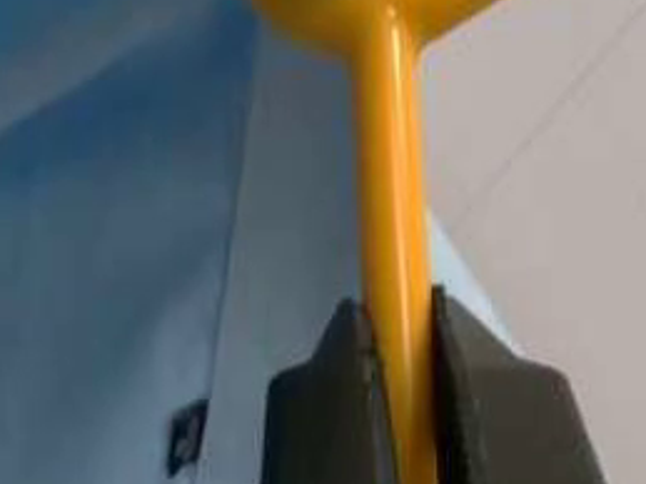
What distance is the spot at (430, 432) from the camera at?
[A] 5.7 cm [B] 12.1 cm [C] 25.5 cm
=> [B] 12.1 cm
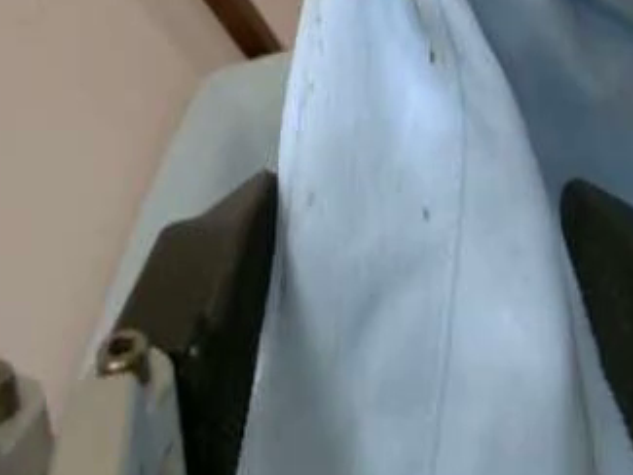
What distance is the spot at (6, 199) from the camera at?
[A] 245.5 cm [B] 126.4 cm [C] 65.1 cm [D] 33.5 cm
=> [C] 65.1 cm
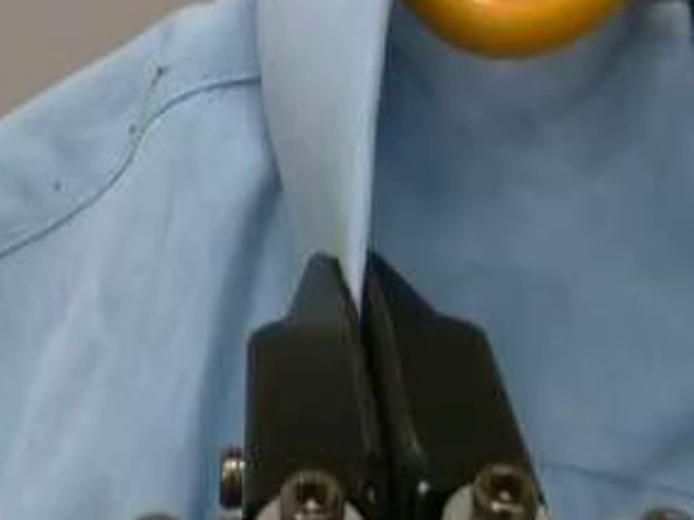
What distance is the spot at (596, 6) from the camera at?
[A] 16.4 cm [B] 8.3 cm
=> [A] 16.4 cm
